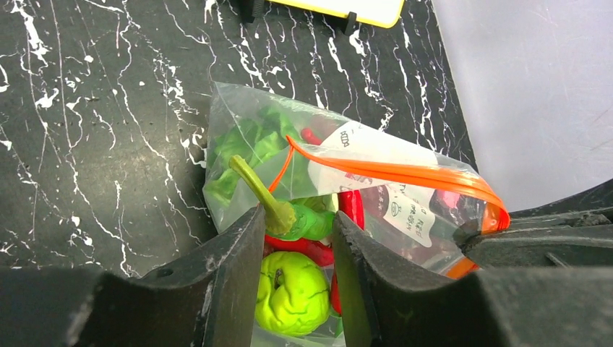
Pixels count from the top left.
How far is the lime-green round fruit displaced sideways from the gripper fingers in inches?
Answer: left: 0.1 inches
